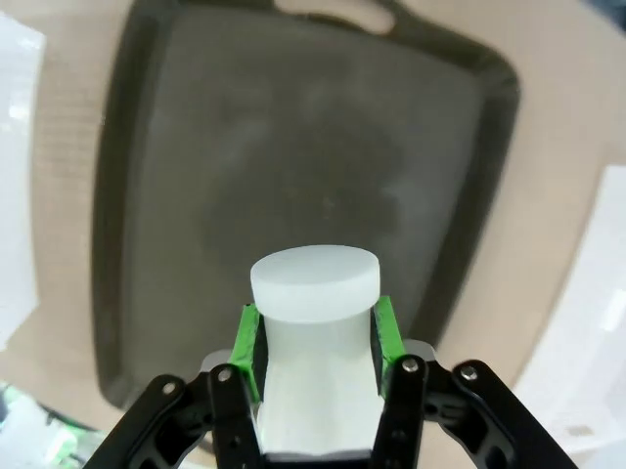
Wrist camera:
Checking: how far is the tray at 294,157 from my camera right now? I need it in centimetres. 24.4 cm
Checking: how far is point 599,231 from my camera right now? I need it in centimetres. 26.1 cm
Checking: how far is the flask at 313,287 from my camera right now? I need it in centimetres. 12.5 cm
